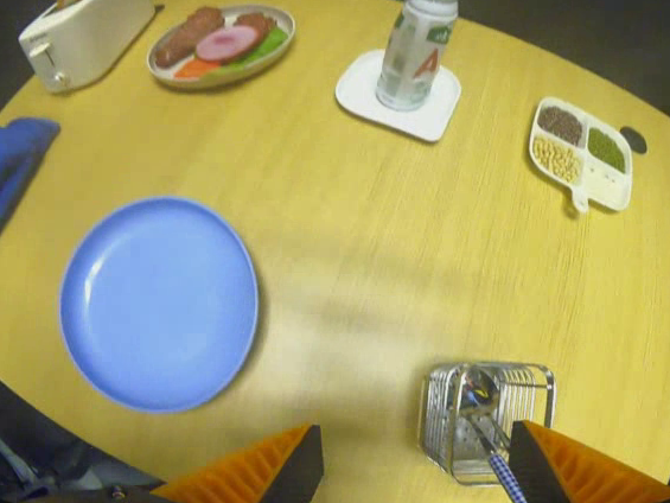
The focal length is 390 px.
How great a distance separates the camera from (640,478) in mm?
65

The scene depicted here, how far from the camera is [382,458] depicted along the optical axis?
28.8 centimetres

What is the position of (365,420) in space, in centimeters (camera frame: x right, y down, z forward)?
(2.1, 16.5, 30.4)

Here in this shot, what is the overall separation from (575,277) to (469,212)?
143 millimetres

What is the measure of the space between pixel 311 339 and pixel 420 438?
138 mm

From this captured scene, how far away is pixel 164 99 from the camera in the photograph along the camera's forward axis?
1.410ft

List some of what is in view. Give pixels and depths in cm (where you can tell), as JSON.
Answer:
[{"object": "wooden table", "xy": [391, 231], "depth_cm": 37.7}, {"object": "blue-patterned handle", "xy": [512, 490]}, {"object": "blue plate", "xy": [159, 303], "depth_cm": 33.5}, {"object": "wire cutlery holder", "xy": [484, 421]}, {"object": "white coaster", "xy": [368, 95], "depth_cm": 43.2}]

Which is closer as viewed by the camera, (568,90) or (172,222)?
(172,222)

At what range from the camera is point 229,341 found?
1.052 feet

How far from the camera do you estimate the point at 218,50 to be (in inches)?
16.80

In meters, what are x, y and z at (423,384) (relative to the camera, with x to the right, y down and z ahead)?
(0.074, 0.134, 0.314)

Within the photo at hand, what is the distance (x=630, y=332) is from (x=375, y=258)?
0.978 feet

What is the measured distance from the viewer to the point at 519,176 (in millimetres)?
410

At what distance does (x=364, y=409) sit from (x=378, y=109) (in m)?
0.36

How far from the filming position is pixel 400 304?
13.69 inches

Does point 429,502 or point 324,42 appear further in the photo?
point 324,42

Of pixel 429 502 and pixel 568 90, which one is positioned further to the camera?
pixel 568 90

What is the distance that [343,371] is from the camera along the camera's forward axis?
1.059 ft
